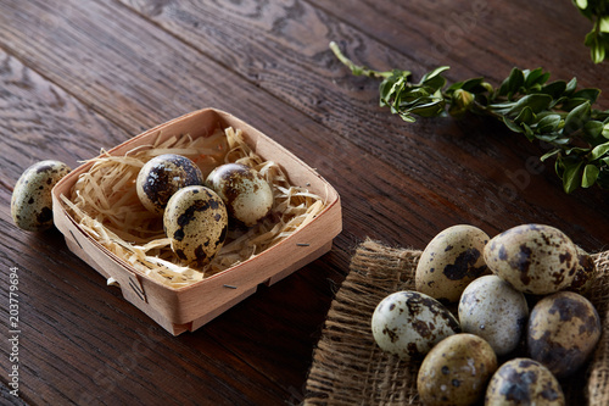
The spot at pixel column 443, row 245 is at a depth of 0.388m.
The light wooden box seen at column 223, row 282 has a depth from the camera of 0.389m.
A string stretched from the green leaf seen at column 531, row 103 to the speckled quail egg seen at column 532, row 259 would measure 0.124m.
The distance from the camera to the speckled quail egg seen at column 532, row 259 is 0.364m.
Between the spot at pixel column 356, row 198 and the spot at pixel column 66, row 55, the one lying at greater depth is the spot at pixel column 66, row 55.
